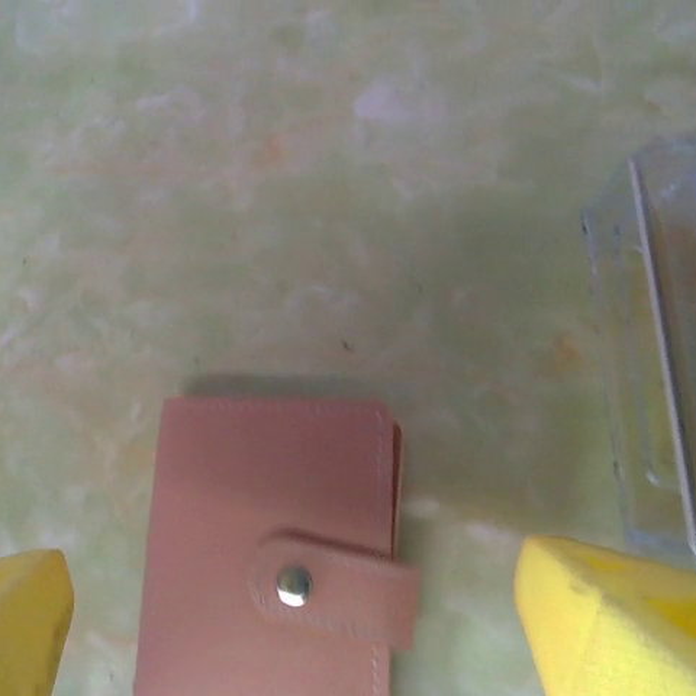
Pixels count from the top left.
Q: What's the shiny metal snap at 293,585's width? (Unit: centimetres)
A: 1.0 cm
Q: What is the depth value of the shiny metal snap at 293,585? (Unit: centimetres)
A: 15.6 cm
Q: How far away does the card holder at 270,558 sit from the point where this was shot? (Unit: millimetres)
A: 160 mm
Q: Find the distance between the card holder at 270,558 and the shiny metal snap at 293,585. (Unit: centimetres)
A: 1.0 cm
